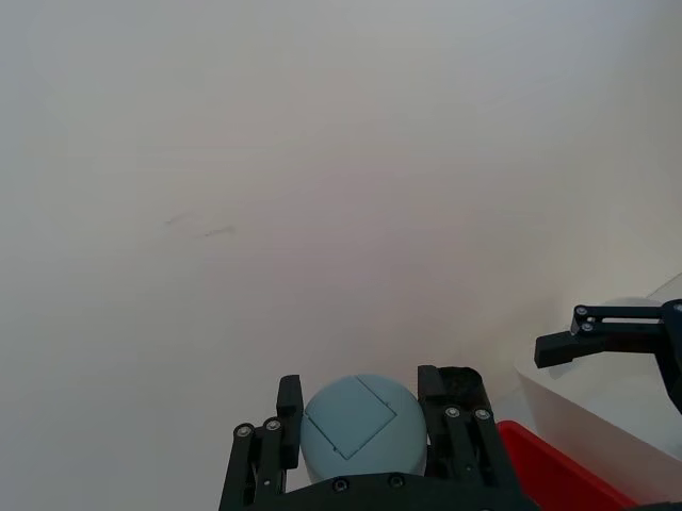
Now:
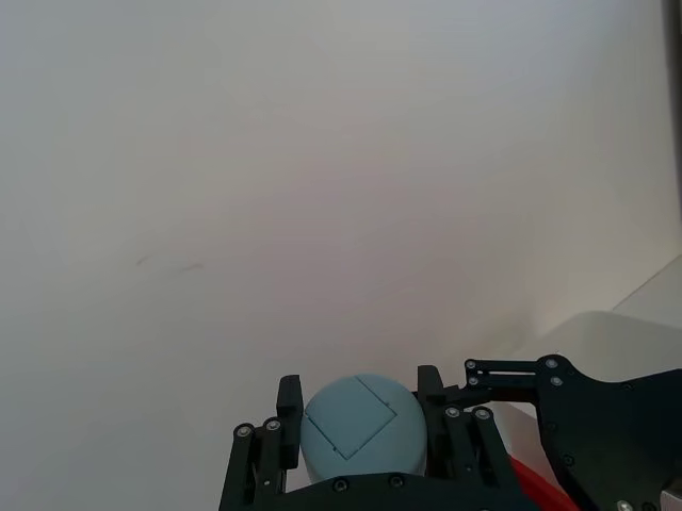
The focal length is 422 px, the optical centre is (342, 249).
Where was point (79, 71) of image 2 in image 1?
[119, 21]
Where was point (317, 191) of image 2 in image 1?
[351, 159]
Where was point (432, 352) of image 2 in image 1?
[458, 332]
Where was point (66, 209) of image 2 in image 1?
[101, 162]
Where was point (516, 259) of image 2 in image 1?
[547, 242]
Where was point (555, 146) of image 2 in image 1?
[594, 127]
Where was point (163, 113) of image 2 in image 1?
[201, 69]
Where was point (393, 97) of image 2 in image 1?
[433, 66]
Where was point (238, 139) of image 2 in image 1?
[274, 101]
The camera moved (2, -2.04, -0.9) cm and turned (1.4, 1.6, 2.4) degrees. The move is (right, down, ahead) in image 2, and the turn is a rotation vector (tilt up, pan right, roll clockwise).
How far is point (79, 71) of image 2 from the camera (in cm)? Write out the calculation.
In image 1: (119, 21)
Lens distortion: small
Without the rotation = (119, 21) rotated by (-1.4, -1.6, -2.4) degrees = (97, 40)
Parallax in y = 40 - 71 = -31 px
Pixels from centre = 40 - 249 = -209 px
Depth = (focal length · move down - pixels from centre · move ahead) / parallax = (422 · (-2.04) - (-209) · (-0.9)) / (-31) = (-860.88 - 188.1) / (-31) = -1048.98 / (-31) = 33.8 cm
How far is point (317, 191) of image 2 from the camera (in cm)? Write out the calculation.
In image 1: (351, 159)
Lens distortion: small
Without the rotation = (351, 159) rotated by (-1.4, -1.6, -2.4) degrees = (336, 170)
Parallax in y = 170 - 191 = -21 px
Pixels from centre = 170 - 249 = -79 px
Depth = (focal length · move down - pixels from centre · move ahead) / parallax = (422 · (-2.04) - (-79) · (-0.9)) / (-21) = (-860.88 - 71.1) / (-21) = -931.98 / (-21) = 44.4 cm
